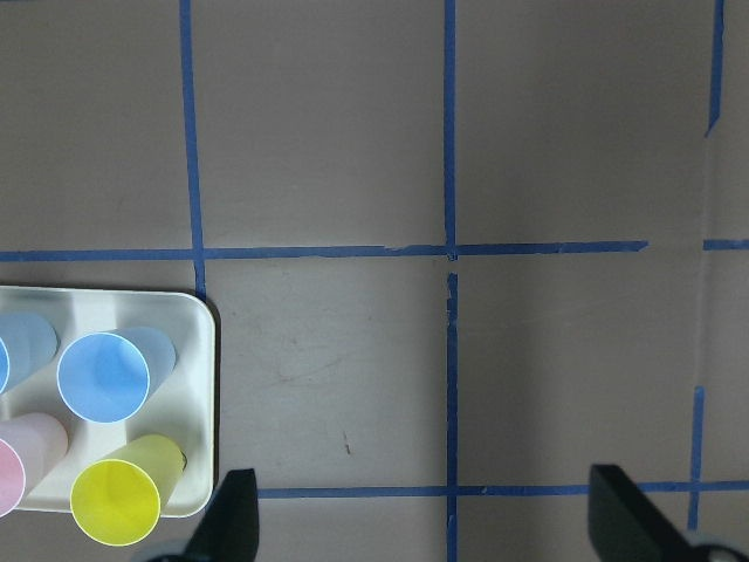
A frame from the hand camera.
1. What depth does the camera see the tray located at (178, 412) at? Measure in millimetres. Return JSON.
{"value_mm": 532}
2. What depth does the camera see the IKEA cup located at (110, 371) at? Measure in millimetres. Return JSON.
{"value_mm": 503}
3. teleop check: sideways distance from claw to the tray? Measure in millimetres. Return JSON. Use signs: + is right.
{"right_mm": -211}
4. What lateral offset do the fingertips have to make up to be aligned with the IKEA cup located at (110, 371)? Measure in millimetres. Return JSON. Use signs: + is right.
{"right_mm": -263}
